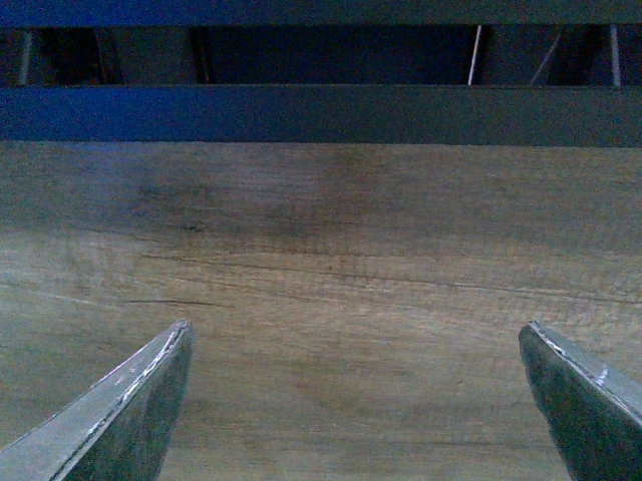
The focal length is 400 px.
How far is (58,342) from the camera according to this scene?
0.262m

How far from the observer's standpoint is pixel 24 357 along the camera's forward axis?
27.0 cm

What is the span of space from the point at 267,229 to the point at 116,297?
10.7cm

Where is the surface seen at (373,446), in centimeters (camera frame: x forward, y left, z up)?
(30.2, -4.0, -15.3)

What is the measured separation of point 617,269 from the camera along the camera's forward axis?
0.212 metres

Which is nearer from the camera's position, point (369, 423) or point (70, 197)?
point (70, 197)

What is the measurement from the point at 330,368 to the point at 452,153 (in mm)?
154

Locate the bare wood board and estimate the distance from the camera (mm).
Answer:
(321, 261), 219 mm

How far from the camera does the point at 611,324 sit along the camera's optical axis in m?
0.232

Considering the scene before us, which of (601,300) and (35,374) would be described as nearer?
(601,300)

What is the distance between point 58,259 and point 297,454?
0.222m

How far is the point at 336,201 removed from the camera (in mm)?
201

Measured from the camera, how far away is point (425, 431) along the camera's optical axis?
0.289m

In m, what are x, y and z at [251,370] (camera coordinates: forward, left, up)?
(0.265, 0.047, -0.083)

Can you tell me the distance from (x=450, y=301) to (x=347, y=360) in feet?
0.249

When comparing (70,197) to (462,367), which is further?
(462,367)

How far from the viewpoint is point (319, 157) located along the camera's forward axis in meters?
0.188

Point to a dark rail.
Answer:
[321,115]

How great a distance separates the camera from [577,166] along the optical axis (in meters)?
0.185
